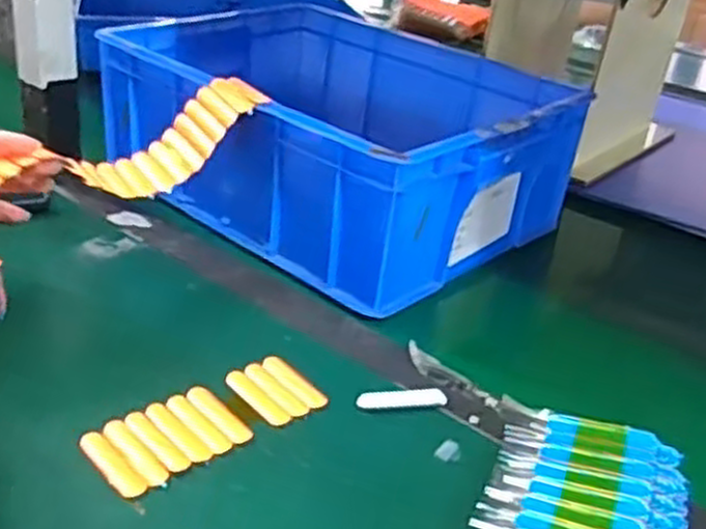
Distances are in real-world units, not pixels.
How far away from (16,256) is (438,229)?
0.353 m

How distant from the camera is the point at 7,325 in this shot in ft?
2.008

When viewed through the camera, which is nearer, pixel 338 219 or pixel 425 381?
pixel 425 381

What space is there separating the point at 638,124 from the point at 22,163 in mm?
834

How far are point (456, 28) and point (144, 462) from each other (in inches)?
48.16

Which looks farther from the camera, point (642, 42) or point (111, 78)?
point (642, 42)

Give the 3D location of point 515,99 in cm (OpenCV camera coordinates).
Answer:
(16.3, -16.7, 84.9)

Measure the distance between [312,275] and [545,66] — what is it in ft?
2.063

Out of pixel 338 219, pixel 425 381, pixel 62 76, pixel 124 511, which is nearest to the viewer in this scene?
pixel 124 511

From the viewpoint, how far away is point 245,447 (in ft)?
1.716

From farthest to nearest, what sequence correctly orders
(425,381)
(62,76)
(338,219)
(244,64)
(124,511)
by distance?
1. (244,64)
2. (62,76)
3. (338,219)
4. (425,381)
5. (124,511)

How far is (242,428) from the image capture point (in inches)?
21.09

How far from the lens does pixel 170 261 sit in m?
0.714

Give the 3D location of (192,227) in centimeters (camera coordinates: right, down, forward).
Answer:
(-15.0, -3.4, 76.5)

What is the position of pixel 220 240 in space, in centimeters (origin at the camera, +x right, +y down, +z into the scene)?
(-12.1, -2.2, 75.1)

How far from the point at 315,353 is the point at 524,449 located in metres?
0.178

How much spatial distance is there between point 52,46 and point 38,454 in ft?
1.428

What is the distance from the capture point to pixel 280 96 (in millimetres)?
1031

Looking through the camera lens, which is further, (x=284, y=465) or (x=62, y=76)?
(x=62, y=76)

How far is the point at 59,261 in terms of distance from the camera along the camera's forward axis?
0.687 m

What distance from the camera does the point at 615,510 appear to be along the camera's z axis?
45.3 centimetres

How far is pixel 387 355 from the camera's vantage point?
0.628 m

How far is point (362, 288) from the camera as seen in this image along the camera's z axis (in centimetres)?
66.7
